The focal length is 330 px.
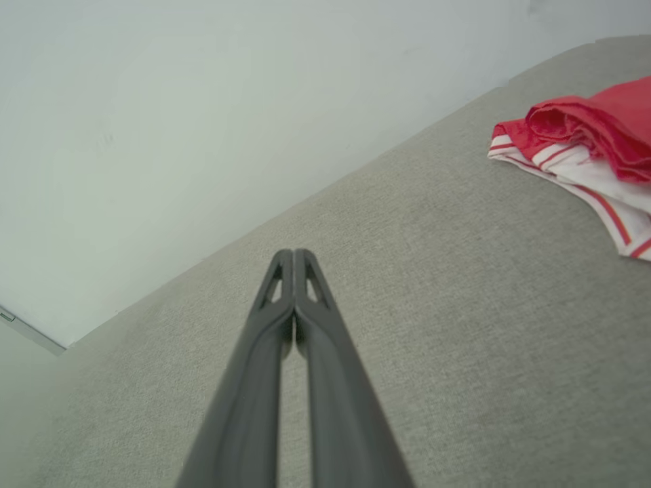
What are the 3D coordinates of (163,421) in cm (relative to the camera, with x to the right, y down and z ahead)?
(-14.3, 15.8, 27.7)

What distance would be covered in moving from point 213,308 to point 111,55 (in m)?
0.499

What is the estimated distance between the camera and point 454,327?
210mm

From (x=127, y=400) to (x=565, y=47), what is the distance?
0.813m

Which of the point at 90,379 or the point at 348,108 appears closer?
the point at 90,379

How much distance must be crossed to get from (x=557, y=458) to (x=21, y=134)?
0.897 metres

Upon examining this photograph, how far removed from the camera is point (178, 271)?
0.792m

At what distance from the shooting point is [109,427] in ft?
1.029

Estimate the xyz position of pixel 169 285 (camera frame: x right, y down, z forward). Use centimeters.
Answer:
(-26.5, 7.1, 53.7)

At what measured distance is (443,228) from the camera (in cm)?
27.4

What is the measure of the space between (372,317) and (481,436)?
0.318 feet

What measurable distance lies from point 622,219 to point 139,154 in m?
0.711

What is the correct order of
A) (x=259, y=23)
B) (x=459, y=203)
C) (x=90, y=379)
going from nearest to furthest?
(x=459, y=203) → (x=90, y=379) → (x=259, y=23)

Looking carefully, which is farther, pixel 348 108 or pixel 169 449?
pixel 348 108

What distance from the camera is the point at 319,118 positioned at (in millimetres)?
608

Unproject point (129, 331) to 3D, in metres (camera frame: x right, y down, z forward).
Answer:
(-0.295, 0.132, 0.468)

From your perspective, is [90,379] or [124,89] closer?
[90,379]

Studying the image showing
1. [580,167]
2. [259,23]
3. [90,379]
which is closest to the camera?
[580,167]

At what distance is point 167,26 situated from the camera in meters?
0.512

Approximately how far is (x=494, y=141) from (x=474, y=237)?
0.101 m

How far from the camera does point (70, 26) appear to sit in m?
0.500

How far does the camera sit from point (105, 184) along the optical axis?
0.658 m

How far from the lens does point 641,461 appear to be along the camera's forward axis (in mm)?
135
